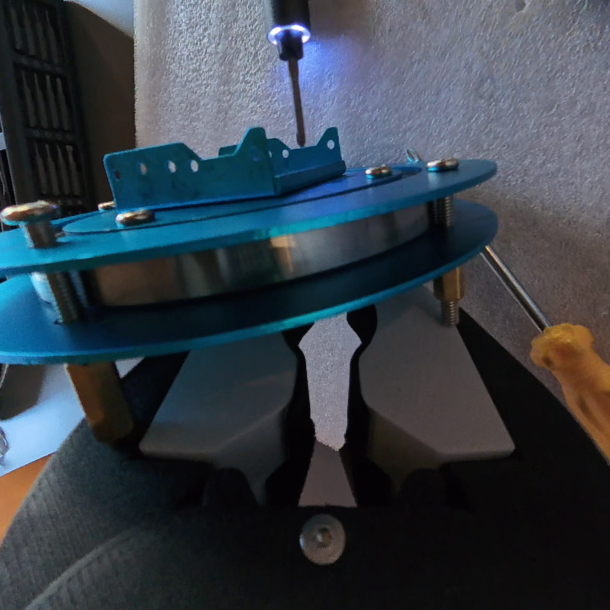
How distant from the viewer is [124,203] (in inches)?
3.32

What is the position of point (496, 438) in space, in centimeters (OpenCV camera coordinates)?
(3.3, 2.2, 6.6)

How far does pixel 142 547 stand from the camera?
0.055m

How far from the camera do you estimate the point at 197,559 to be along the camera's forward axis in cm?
5.3

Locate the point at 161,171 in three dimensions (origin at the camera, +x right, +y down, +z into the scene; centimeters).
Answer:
(-2.9, -2.8, 7.9)

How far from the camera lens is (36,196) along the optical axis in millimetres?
213

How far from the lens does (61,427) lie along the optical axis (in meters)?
0.332

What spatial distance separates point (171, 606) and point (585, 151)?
0.445 feet

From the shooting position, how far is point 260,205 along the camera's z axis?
0.066m

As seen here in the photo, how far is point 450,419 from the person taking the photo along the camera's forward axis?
70 millimetres

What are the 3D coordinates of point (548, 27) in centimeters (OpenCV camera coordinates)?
(7.1, -8.1, 9.9)

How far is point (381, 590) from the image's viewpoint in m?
0.049

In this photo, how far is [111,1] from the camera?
7.66 inches

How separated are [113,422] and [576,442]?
79mm
